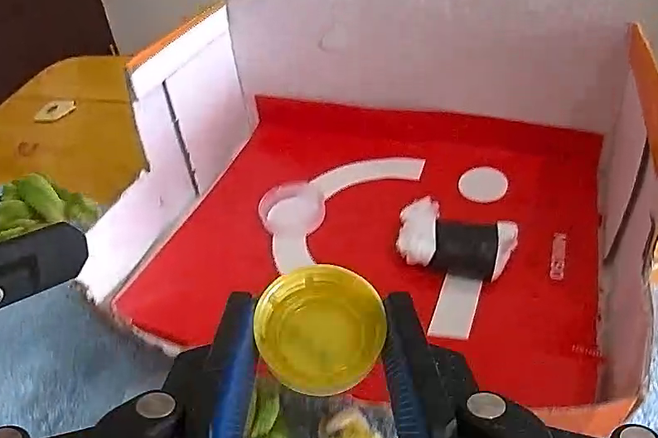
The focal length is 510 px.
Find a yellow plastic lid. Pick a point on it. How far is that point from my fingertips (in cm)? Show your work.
Where the fingertips would meet: at (319, 318), depth ≈ 12.9 cm
Yellow plastic lid: at (321, 331), depth ≈ 11.9 cm
Ahead = object depth - fingertip depth = 11.9 - 12.9 = -1.0 cm
Right of the fingertips ≈ 0.0 cm
Down from the fingertips ≈ 0.0 cm
Straight-line distance = sqrt(ahead^2 + right^2 + down^2) = sqrt((-1.0)^2 + 0.0^2 + 0.0^2) = 1.0 cm
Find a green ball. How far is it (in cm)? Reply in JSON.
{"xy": [33, 209], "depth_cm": 15.7}
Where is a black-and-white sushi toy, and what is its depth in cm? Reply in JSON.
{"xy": [457, 246], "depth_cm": 26.2}
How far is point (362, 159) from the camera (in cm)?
35.8
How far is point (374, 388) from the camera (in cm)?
21.7
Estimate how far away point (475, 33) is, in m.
0.30
